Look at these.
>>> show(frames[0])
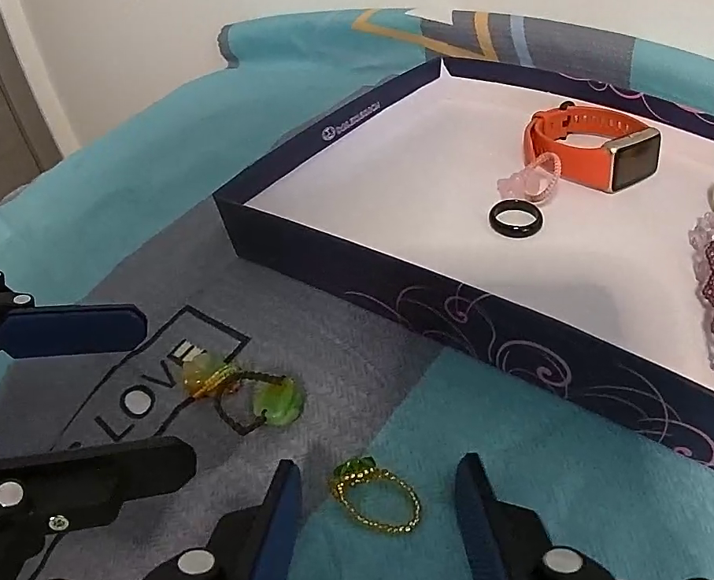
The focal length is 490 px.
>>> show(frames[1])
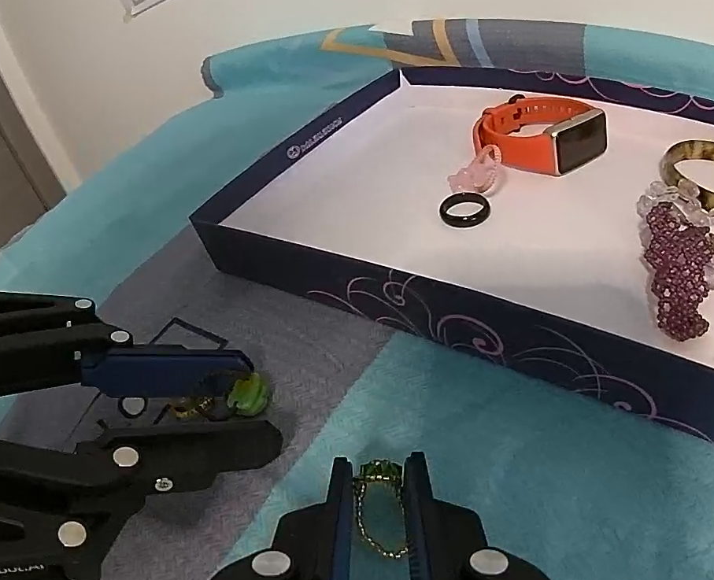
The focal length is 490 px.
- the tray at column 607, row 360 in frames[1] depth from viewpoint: 114 millimeters.
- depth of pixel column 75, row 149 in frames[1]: 1089 millimeters.
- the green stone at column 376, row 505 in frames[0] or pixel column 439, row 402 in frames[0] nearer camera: The green stone at column 376, row 505 in frames[0].
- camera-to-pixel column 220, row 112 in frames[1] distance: 457 millimeters.
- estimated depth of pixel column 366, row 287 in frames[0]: 161 millimeters.
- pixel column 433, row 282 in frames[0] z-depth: 135 millimeters.
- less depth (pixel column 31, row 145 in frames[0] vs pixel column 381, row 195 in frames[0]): Pixel column 381, row 195 in frames[0].
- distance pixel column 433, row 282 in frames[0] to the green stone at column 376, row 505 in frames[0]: 63 millimeters.
